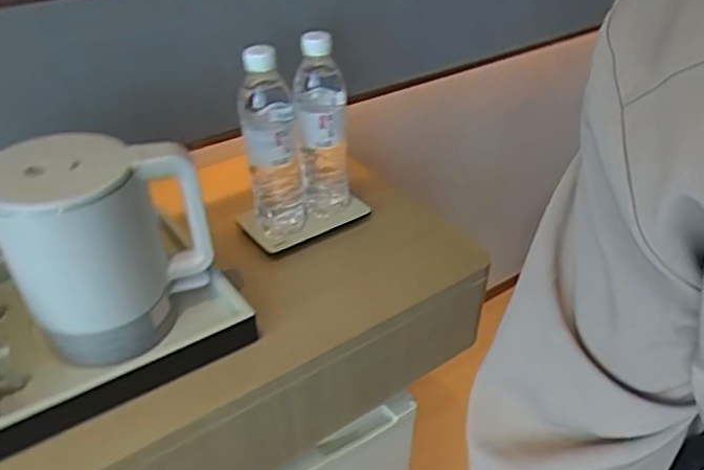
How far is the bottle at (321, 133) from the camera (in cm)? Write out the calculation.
Endpoints: (310, 31), (334, 211)
Actual span ~ 22.9 cm
Span in pixels = sqrt((334 - 310)**2 + (211 - 31)**2) = 182 px
Focal length ~ 590 px
Distance = focal length * actual span / span in pixels = 590 * 22.9 / 182 = 74.2 cm
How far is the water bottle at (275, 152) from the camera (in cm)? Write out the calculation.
Endpoints: (254, 45), (285, 236)
Actual span ~ 23.2 cm
Span in pixels = sqrt((285 - 254)**2 + (236 - 45)**2) = 193 px
Distance = focal length * actual span / span in pixels = 590 * 23.2 / 193 = 70.9 cm
